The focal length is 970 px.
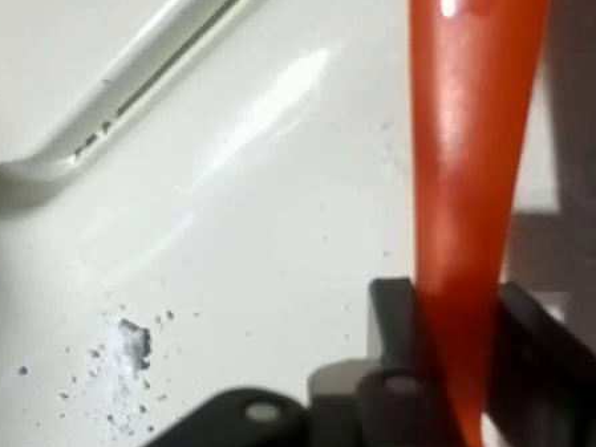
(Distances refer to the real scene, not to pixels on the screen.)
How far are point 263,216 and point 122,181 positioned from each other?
0.035 m

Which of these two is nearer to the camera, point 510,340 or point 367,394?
point 367,394

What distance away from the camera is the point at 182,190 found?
0.217 metres

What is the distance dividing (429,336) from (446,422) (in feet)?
0.092

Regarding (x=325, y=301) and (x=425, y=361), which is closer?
(x=425, y=361)

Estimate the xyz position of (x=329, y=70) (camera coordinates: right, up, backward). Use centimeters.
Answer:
(0.6, 3.1, -19.9)

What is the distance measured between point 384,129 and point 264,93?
27mm

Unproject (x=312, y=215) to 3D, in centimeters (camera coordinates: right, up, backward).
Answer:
(0.3, 0.2, -21.0)

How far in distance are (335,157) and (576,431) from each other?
0.093 metres

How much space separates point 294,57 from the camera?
201mm

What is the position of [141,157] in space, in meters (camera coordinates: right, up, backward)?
(-0.035, 0.015, -0.220)

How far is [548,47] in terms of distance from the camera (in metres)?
0.187

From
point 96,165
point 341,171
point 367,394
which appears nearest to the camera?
point 367,394

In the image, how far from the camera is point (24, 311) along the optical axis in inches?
9.47

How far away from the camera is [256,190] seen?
0.694 ft

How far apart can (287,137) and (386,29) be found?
3.1cm

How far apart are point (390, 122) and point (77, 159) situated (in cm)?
7.8

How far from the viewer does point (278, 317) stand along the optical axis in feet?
0.724

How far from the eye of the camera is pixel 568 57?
7.35 inches

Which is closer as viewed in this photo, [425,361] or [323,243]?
[425,361]

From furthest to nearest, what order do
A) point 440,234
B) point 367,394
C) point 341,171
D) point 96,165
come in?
point 96,165
point 341,171
point 440,234
point 367,394

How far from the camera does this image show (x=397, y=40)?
19.2cm

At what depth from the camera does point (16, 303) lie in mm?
241
